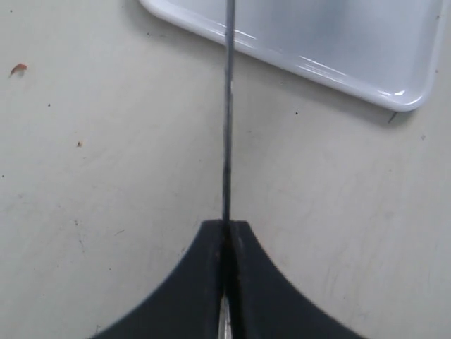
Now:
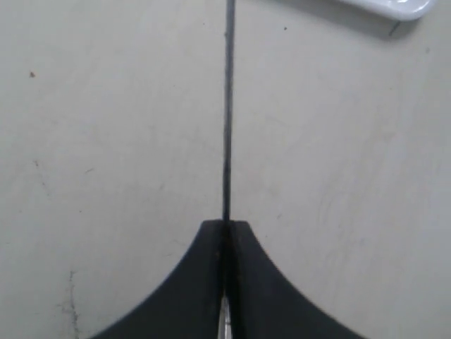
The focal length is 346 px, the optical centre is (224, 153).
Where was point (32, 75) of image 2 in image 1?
[79, 145]
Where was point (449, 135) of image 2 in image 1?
[444, 214]
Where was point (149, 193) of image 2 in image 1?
[170, 254]
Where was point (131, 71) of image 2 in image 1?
[164, 145]
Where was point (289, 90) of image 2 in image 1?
[299, 167]
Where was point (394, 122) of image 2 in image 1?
[393, 200]
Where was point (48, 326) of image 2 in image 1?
out of view
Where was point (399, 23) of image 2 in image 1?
[396, 113]
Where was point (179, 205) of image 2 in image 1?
hidden
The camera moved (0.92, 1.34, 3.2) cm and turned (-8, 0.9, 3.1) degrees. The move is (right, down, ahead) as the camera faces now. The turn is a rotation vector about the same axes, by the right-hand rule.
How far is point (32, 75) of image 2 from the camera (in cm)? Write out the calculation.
Same point in image 1: (79, 145)
Lens distortion: small
Corrected for the turn = (79, 145) rotated by (8, -0.9, -3.1) degrees = (69, 104)
Disparity in x = 69 − 32 = 37 px
Pixels from centre = 69 − 224 = -155 px
Depth = (focal length × move right − pixels from centre × move ahead) / disparity = (346 × 0.92 − (-155) × 3.2) / 37 = (318.32 − (-496)) / 37 = 814.32 / 37 = 22.0 cm
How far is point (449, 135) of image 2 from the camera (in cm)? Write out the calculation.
Same point in image 1: (444, 214)
Lens distortion: small
Corrected for the turn = (444, 214) rotated by (8, -0.9, -3.1) degrees = (435, 153)
Disparity in y = 153 − 135 = 18 px
Pixels from centre = 153 − 153 = 0 px
Depth = (focal length × move down − pixels from centre × move ahead) / disparity = (346 × 1.34 − 0 × 3.2) / 18 = (463.64 − 0) / 18 = 463.64 / 18 = 25.8 cm
